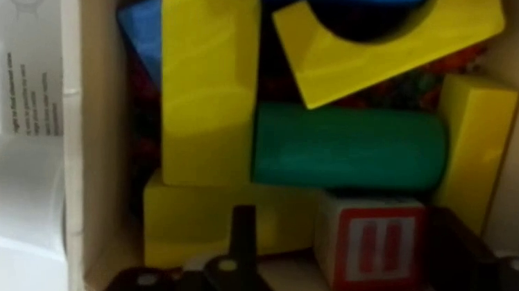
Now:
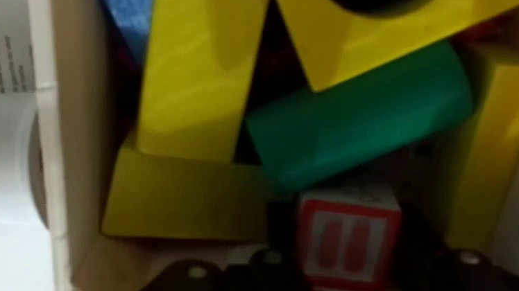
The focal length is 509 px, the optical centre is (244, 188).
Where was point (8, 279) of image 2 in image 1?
out of view
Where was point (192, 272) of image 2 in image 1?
on the gripper
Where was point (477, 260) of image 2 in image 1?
on the gripper
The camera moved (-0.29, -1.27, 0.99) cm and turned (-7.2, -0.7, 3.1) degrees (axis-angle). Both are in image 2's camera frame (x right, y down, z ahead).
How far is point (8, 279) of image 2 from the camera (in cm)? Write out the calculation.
In image 1: out of view, so can't triangulate
Estimated depth: about 22.0 cm
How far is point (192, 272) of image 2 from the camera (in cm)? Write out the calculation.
In image 1: it moves with the camera, so can't triangulate
Estimated depth: about 11.8 cm
